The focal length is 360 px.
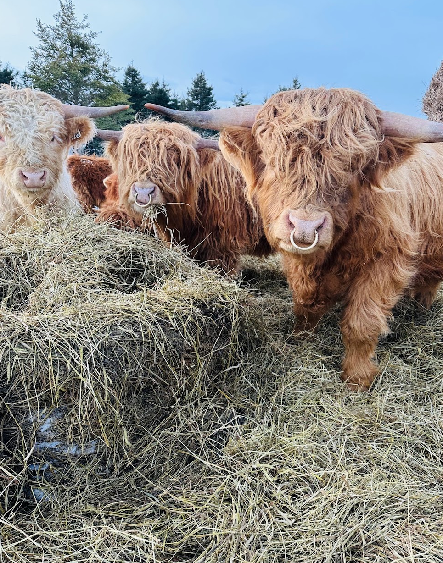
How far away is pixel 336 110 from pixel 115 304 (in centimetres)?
140

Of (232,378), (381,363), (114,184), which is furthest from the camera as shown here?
(114,184)

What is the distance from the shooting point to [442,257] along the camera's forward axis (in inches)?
105

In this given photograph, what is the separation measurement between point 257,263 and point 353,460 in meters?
3.05

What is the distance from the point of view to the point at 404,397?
2.20m

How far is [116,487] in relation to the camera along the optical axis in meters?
1.54

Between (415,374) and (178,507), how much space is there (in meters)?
1.77

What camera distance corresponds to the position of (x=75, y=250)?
2.18 metres

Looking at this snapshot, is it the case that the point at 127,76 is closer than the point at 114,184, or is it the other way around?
the point at 114,184

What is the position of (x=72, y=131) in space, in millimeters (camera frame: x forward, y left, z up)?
(3034, 1236, 1247)

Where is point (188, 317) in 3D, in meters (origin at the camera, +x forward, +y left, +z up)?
(1.71, 0.15, -0.17)

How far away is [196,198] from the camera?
9.41ft

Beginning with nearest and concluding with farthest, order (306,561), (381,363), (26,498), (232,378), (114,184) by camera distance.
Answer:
1. (306,561)
2. (26,498)
3. (232,378)
4. (381,363)
5. (114,184)

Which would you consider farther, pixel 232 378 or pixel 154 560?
pixel 232 378

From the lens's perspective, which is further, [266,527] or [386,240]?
[386,240]

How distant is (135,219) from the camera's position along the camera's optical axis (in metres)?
2.79

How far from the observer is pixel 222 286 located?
1998 millimetres

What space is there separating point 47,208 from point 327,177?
2.13m

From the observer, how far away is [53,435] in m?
1.49

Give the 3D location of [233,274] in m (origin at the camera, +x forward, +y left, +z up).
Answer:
(3.04, -0.10, 0.06)

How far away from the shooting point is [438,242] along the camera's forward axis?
2.59 metres

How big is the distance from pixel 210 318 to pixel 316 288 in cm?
90

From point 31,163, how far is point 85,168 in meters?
2.40
